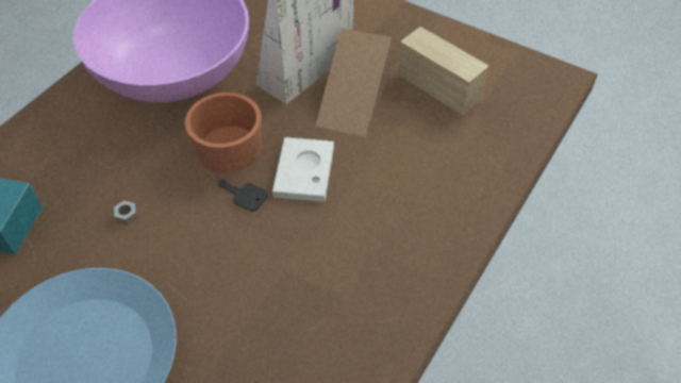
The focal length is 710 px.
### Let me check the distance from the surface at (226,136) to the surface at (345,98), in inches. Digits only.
5.2

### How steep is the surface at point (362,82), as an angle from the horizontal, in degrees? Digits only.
30

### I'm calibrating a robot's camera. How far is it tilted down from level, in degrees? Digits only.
52

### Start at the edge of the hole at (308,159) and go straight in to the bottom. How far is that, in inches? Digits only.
0.2

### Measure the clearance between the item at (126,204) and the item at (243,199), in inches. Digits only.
3.2

